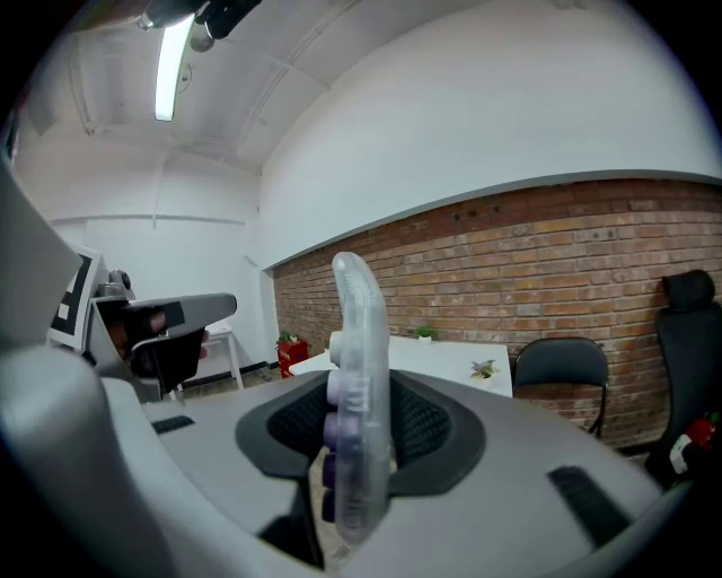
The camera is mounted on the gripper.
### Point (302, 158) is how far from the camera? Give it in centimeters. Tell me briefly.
The depth at point (302, 158) is 135 centimetres.

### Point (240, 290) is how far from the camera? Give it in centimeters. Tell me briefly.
The depth at point (240, 290) is 200 centimetres.

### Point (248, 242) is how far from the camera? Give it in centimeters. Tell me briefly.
The depth at point (248, 242) is 208 centimetres.

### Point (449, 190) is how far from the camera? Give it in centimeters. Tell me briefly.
The depth at point (449, 190) is 62 centimetres.

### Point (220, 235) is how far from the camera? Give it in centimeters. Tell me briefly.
The depth at point (220, 235) is 182 centimetres.

